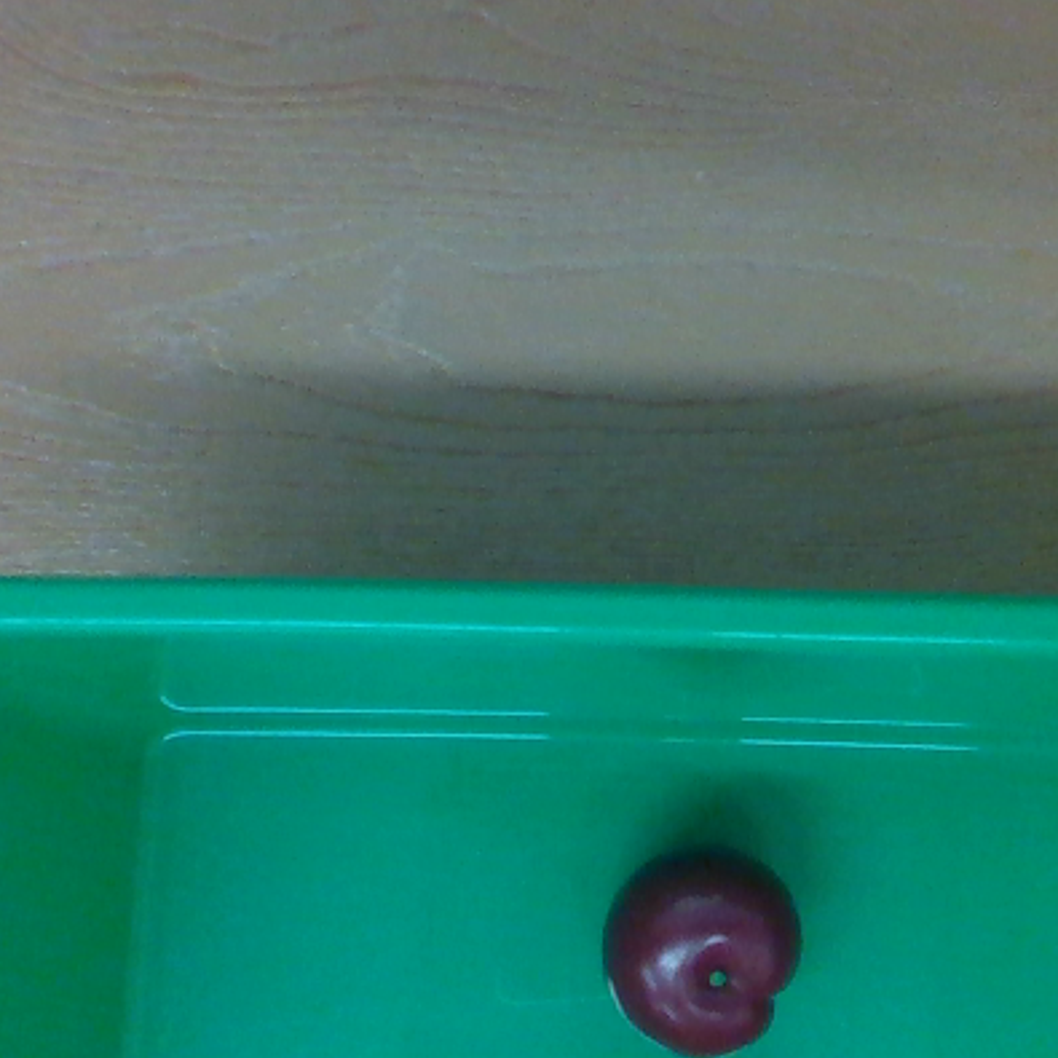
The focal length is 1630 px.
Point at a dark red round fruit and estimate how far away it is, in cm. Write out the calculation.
Pixel: (705, 933)
Edge pixels: (656, 1038), (742, 857)
Size in the image = sqrt((742 - 656)**2 + (1038 - 857)**2) = 200 px
Real size ~ 5.1 cm
Depth = focal length * real size / size in the image = 1630 * 5.1 / 200 = 41.6 cm
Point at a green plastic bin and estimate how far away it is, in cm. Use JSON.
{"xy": [223, 869], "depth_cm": 46.1}
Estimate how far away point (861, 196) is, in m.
0.488
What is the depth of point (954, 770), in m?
0.467
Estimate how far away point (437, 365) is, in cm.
48.2
